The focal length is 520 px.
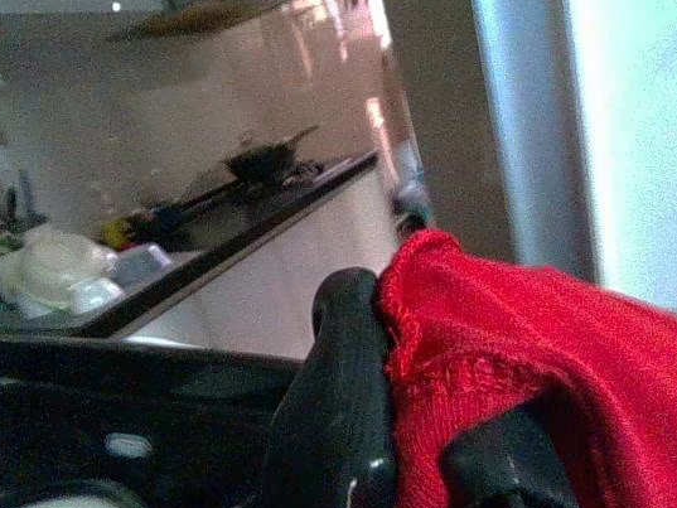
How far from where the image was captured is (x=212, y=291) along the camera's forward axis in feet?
3.35

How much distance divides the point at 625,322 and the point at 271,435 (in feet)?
0.23

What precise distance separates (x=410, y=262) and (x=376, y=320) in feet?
0.06

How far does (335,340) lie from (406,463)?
19 millimetres

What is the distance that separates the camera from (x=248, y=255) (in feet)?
3.68

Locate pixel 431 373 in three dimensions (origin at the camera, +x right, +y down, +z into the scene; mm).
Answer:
(11, 15, 62)

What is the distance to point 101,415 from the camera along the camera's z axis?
390mm

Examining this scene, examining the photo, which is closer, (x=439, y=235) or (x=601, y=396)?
(x=601, y=396)

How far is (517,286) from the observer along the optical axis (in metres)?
0.09

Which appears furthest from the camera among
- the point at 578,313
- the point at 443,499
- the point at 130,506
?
the point at 130,506

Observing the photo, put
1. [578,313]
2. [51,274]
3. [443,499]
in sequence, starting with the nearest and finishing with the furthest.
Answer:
1. [443,499]
2. [578,313]
3. [51,274]

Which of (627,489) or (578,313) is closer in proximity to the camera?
(627,489)

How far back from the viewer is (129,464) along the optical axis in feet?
1.23

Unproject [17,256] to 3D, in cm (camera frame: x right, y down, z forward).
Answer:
(-59.3, 0.5, 95.2)

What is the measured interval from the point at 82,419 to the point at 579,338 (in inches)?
16.06

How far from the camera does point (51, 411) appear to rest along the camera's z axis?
41.1cm

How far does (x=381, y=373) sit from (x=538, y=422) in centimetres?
1.9

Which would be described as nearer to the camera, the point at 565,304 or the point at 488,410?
the point at 488,410

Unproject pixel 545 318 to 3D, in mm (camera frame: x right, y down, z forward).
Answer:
(36, 11, 89)

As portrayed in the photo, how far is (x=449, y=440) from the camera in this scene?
0.06 meters

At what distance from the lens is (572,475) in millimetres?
60

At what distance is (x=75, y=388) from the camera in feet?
1.33
